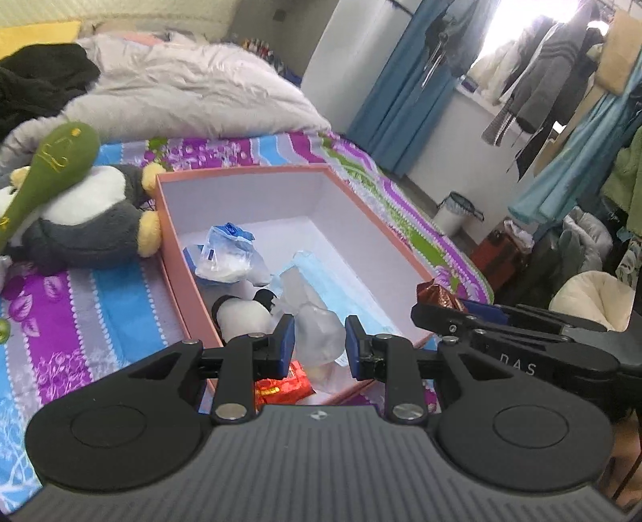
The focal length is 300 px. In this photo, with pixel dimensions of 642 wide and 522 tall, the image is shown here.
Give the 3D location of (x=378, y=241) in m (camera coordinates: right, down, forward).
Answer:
(0.091, -0.017, 0.474)

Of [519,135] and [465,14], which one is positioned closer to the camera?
[465,14]

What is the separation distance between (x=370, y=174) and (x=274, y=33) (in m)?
1.665

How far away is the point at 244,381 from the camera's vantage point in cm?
7.3

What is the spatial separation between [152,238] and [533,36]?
5.848 ft

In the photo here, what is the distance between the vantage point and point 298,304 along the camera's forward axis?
16.5 centimetres

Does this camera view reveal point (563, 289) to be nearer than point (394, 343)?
No

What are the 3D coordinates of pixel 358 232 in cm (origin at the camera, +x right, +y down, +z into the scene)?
(6.3, -3.4, 50.5)

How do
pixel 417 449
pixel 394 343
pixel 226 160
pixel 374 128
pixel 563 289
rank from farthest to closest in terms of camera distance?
pixel 374 128, pixel 563 289, pixel 226 160, pixel 394 343, pixel 417 449

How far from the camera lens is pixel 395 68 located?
201.5 cm

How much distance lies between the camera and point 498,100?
1209 mm

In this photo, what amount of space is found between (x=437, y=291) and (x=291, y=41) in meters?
2.108

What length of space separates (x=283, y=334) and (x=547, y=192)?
1256 millimetres

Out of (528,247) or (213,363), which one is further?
(528,247)

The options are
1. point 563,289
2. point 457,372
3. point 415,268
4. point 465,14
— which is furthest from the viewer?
point 563,289

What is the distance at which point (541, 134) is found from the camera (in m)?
0.996

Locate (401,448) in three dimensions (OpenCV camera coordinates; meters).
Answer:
(0.016, 0.038, 0.048)

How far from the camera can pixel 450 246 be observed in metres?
0.756

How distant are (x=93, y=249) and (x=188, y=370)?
312mm

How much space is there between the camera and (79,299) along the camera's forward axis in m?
0.296

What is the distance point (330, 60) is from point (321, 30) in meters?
0.244

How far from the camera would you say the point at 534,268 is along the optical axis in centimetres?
128.1

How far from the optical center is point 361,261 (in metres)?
0.513
